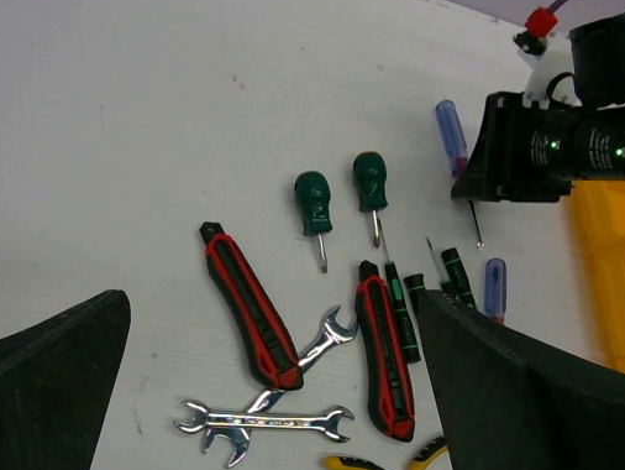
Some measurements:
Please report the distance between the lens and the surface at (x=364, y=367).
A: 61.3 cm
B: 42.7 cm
B: 42.7 cm
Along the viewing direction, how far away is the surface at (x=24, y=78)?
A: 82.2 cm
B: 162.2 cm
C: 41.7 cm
C: 41.7 cm
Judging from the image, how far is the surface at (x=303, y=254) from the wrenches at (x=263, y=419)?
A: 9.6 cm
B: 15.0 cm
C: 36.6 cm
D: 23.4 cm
B: 15.0 cm
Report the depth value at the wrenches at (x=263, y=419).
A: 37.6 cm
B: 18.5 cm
A: 37.6 cm
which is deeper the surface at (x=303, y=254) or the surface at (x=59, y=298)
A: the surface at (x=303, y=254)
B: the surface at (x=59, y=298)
A: the surface at (x=303, y=254)
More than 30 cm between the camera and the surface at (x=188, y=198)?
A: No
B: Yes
B: Yes
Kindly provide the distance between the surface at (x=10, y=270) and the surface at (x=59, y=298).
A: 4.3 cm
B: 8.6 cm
A: 4.3 cm
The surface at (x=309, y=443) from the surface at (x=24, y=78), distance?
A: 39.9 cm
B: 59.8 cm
A: 39.9 cm
